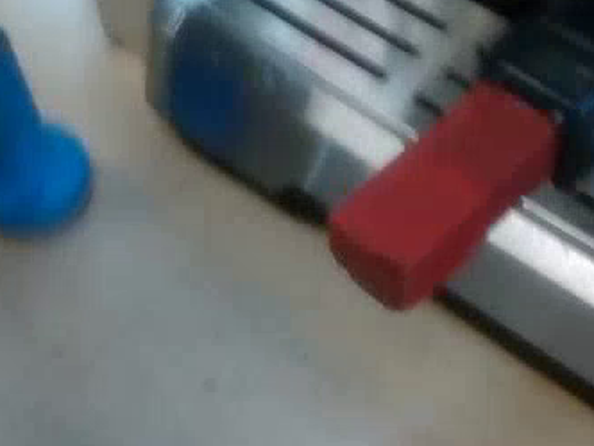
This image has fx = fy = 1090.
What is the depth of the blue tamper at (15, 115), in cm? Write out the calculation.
True size ≈ 7.5 cm
Opposite edges: (0, 26), (35, 234)
Size in pixels = sqrt((35 - 0)^2 + (234 - 26)^2) = 211 px
Depth = focal length * true size / size in pixels = 1090 * 7.5 / 211 = 38.7 cm
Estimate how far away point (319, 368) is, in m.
0.368
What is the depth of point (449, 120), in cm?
21.4
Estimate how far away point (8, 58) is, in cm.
37.3
